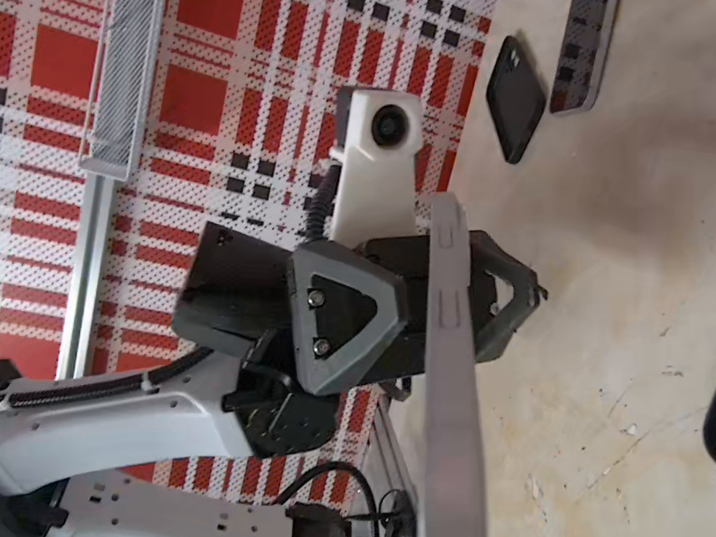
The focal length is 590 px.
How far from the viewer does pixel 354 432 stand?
944mm

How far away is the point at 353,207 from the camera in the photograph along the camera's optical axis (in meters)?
0.315

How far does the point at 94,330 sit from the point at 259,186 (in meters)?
0.283

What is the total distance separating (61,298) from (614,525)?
736 mm

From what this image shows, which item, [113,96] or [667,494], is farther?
[113,96]

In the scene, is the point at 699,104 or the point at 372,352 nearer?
the point at 372,352

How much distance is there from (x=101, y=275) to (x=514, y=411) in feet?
1.894

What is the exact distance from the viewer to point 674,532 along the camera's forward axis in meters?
0.284

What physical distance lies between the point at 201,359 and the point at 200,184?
16.72 inches

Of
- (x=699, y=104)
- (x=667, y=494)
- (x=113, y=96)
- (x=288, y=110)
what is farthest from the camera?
(x=288, y=110)

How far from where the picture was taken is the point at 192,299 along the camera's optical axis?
36.5 cm

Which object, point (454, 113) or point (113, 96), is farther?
point (454, 113)

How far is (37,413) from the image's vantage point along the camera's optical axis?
454mm

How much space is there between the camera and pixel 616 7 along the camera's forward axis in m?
0.441

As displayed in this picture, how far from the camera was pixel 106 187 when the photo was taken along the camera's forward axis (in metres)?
0.791

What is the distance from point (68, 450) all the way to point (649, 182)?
428mm

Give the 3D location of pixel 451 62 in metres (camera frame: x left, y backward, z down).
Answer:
(-0.138, -0.823, -0.271)

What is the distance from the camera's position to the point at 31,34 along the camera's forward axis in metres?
0.756

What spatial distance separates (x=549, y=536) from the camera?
0.394 m

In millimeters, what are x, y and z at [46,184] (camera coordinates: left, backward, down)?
(372, -798, -97)

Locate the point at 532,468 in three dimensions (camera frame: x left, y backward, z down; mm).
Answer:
(-135, -435, 142)

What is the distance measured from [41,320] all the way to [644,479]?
0.770 metres

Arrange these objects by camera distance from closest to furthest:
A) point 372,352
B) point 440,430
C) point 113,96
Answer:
point 440,430, point 372,352, point 113,96
